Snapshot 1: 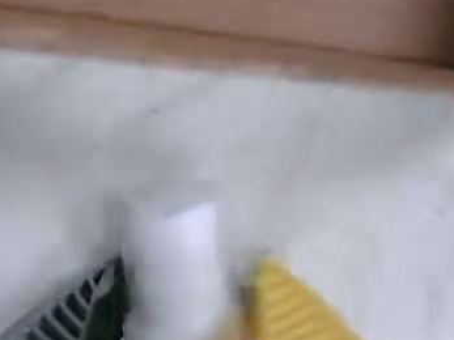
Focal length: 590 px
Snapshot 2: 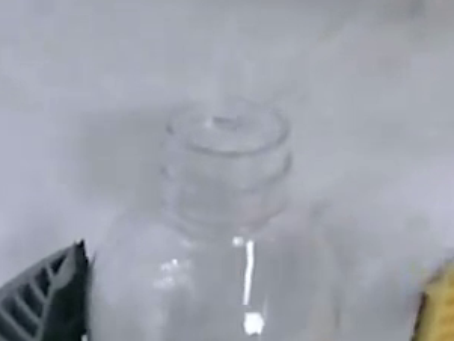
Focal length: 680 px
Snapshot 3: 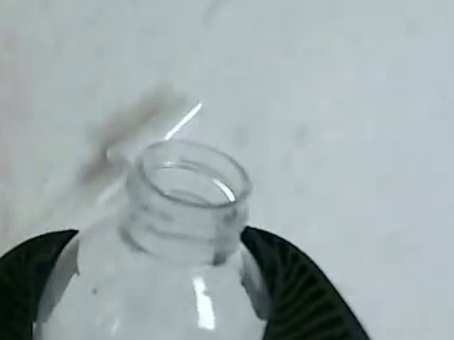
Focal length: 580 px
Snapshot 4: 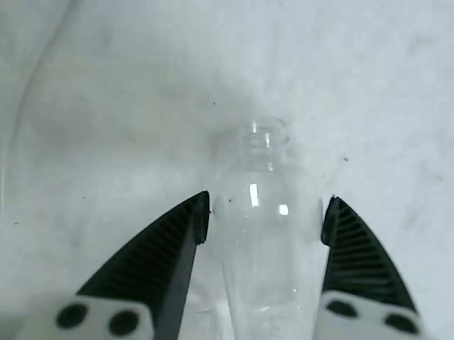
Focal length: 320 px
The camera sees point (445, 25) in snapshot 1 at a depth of 134 millimeters.
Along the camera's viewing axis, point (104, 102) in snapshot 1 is 118 millimeters out.
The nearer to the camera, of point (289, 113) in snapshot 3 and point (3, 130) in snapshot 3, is point (3, 130) in snapshot 3.
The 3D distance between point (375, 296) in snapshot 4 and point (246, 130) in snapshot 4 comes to 84 millimeters.
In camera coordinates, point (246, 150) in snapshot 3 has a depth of 291 millimeters.
